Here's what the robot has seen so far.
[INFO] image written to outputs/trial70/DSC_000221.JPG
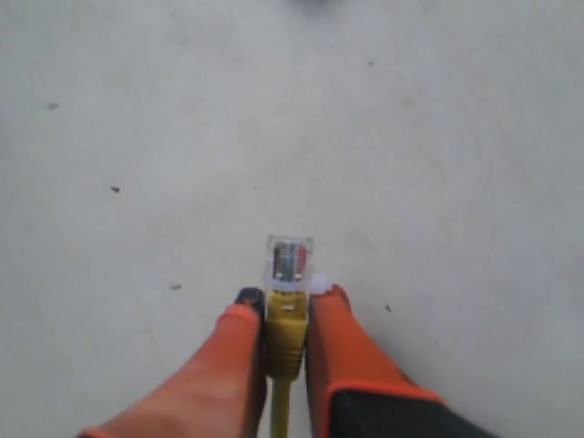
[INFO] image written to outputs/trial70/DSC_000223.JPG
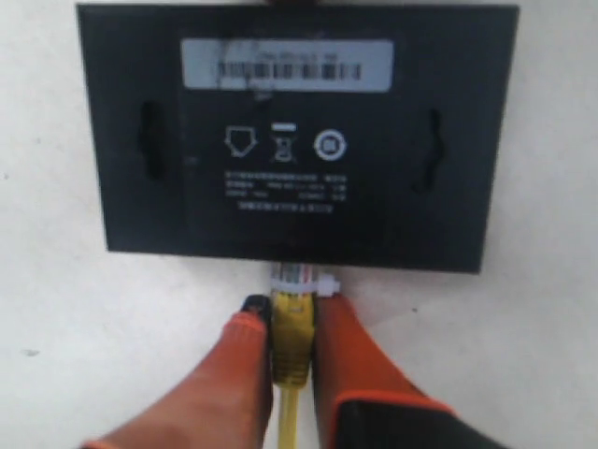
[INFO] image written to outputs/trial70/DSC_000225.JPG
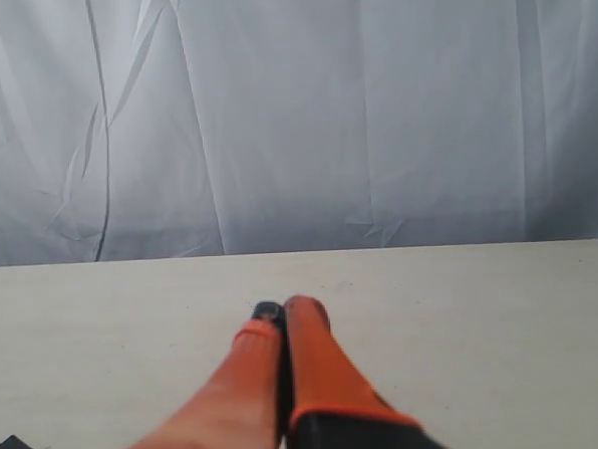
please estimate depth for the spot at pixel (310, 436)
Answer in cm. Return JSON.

{"value_cm": 6.7}

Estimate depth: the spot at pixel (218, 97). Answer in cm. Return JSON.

{"value_cm": 71.4}

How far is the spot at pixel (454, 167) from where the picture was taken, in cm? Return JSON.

{"value_cm": 72.8}

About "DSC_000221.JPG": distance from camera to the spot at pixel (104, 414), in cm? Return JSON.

{"value_cm": 17.7}

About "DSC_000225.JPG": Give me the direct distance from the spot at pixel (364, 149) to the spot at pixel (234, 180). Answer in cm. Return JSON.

{"value_cm": 20.8}

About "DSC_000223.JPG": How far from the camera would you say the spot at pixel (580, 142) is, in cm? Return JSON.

{"value_cm": 10.9}

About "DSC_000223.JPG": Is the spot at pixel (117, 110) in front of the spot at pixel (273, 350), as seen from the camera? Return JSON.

{"value": true}

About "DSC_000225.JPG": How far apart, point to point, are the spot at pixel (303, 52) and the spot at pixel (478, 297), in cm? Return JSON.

{"value_cm": 39.0}

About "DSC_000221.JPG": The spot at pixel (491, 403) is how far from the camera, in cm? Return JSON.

{"value_cm": 15.2}

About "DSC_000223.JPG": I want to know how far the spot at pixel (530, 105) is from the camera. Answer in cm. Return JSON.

{"value_cm": 10.8}

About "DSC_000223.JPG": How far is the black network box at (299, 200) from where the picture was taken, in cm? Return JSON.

{"value_cm": 9.1}

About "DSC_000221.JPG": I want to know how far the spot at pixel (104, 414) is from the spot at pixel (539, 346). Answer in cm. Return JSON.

{"value_cm": 16.0}

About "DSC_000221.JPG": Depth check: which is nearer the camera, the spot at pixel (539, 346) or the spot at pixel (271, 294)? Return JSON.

{"value": "spot at pixel (271, 294)"}

